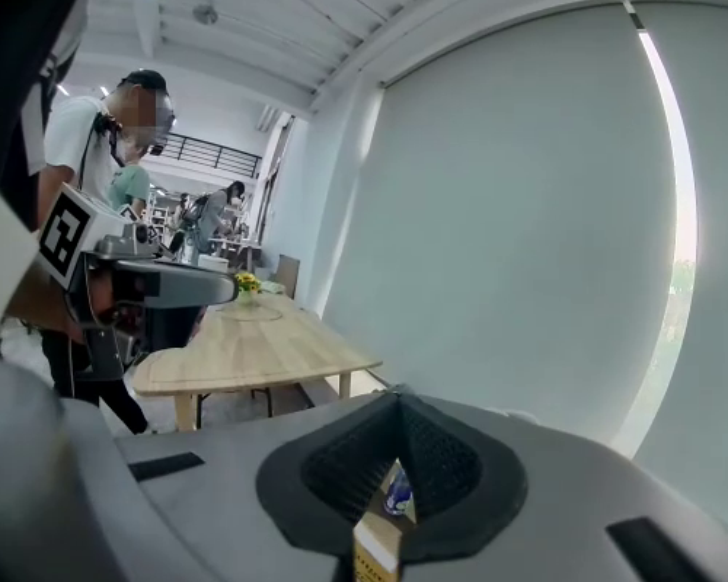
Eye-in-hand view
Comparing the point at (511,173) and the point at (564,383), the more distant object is the point at (511,173).
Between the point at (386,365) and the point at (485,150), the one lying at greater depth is the point at (386,365).
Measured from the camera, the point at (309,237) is 168.5 centimeters away.
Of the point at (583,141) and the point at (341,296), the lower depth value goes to the point at (583,141).
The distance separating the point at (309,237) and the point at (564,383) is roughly 174.2 centimeters.
